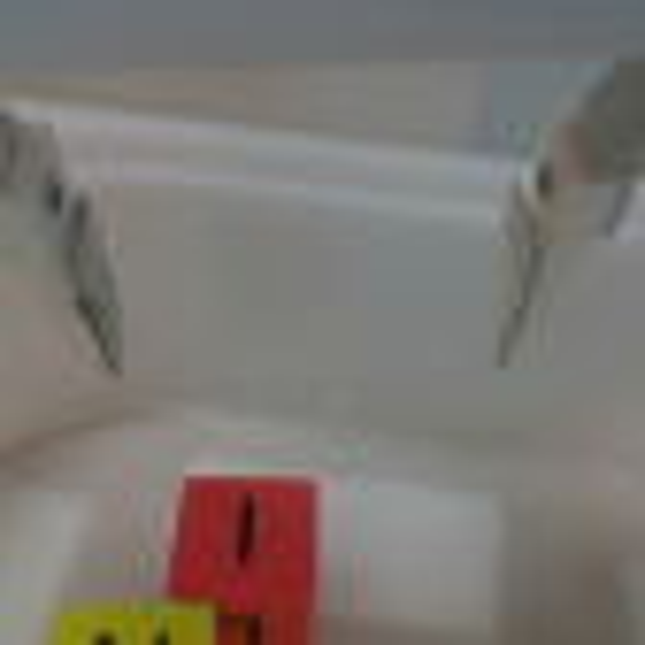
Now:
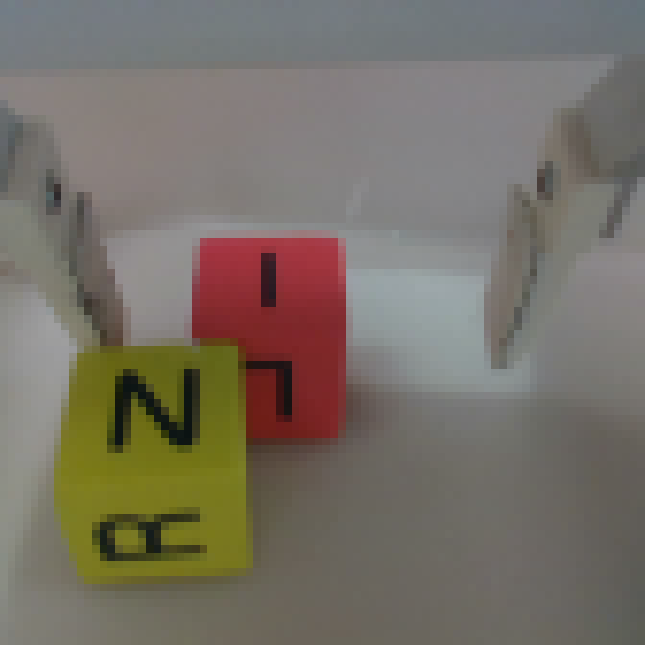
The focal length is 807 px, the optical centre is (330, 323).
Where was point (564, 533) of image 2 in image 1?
out of view
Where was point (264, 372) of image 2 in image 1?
[235, 627]
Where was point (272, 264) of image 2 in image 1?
[251, 512]
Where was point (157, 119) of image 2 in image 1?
[157, 326]
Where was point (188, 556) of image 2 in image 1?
out of view
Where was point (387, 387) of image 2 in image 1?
[355, 617]
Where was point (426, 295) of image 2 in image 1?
[399, 509]
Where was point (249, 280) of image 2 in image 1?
[228, 530]
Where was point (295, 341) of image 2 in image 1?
[266, 602]
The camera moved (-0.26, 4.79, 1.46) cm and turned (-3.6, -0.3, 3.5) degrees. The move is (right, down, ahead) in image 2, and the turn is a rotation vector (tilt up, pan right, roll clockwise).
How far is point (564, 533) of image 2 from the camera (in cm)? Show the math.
Same point in image 1: out of view, so can't triangulate
Depth by eye ≈ 17.9 cm
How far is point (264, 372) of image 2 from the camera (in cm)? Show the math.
Same point in image 1: (235, 627)
Lens distortion: small
Corrected for the turn = (235, 627) rotated by (3.6, 0.3, -3.5) degrees = (258, 575)
Disparity in y = 575 - 372 = 203 px
Pixels from centre = 575 - 323 = 252 px
Depth = (focal length · move down - pixels from centre · move ahead) / disparity = (807 · 4.79 - 252 · 1.46) / 203 = (3865.53 - 367.92) / 203 = 3497.61 / 203 = 17.2 cm
